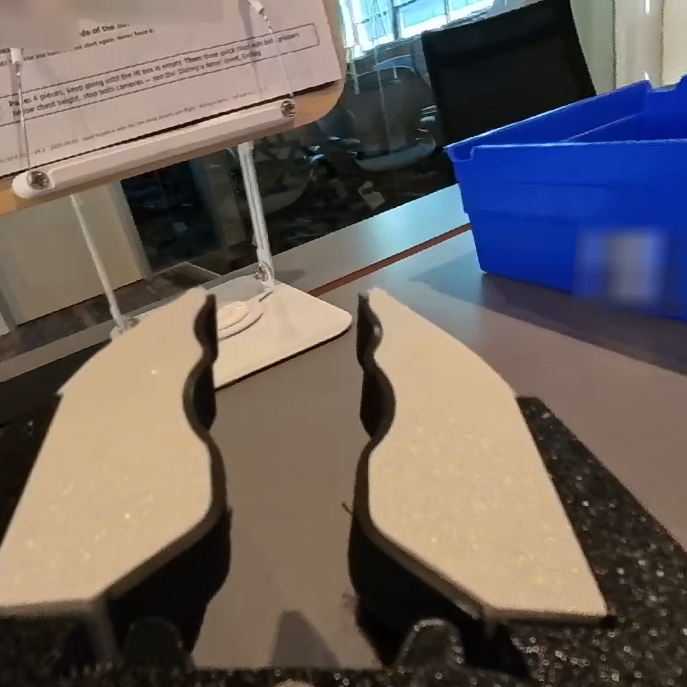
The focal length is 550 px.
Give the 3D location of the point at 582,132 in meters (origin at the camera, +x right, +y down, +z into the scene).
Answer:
(0.193, -0.177, 0.479)

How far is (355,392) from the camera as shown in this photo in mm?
330

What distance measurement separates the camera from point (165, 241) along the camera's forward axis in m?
4.013

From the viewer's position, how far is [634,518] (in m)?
0.078

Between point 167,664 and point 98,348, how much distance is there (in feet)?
1.590

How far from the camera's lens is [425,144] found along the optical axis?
338.8cm

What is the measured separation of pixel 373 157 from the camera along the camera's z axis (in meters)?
3.377

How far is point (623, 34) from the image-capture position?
12.828ft

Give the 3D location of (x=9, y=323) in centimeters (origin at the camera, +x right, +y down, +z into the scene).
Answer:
(-220.0, -13.9, 334.5)

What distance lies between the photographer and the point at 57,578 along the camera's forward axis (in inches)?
2.44

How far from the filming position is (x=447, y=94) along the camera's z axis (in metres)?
1.588

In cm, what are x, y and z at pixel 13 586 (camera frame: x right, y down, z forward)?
(-3.9, 2.8, 6.0)

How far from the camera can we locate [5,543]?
0.212 feet
